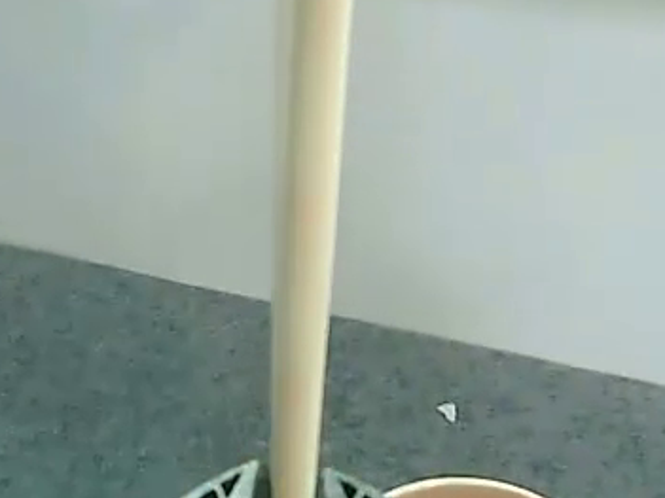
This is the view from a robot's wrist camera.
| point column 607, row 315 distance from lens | 423mm |
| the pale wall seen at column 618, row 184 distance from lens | 374mm |
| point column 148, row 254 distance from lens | 560mm |
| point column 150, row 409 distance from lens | 504mm |
